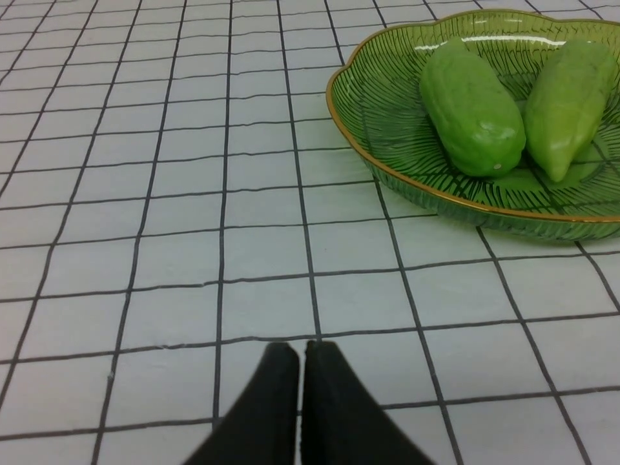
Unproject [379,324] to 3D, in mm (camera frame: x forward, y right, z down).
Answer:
(280, 33, 44)

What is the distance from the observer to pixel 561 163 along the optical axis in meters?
0.340

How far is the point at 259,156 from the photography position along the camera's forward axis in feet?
1.284

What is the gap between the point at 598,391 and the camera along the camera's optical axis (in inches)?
9.90

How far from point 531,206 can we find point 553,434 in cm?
14.4

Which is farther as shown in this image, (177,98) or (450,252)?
(177,98)

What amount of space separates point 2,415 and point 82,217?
13.4cm

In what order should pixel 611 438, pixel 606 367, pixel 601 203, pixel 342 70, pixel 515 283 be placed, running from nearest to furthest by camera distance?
pixel 611 438 < pixel 606 367 < pixel 515 283 < pixel 601 203 < pixel 342 70

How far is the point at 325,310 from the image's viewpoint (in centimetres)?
28.6

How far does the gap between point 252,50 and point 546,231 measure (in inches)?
12.66

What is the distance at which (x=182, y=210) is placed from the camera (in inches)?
13.74

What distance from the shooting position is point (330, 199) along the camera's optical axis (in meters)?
0.354

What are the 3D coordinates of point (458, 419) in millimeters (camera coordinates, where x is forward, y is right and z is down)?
(242, 61, 77)

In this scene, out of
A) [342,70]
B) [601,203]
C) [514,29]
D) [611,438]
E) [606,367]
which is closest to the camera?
[611,438]

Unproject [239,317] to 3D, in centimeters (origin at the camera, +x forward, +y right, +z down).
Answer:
(28.4, -3.4, 4.2)

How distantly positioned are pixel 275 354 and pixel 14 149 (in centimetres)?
36.4

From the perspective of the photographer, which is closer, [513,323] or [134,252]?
[513,323]

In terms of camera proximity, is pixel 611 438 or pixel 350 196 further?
pixel 350 196

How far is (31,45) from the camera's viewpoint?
536 mm

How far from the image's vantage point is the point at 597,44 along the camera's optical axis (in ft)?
1.295

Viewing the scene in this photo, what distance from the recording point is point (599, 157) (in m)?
0.376

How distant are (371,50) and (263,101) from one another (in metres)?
0.089

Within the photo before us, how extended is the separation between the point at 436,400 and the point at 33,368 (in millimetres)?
180
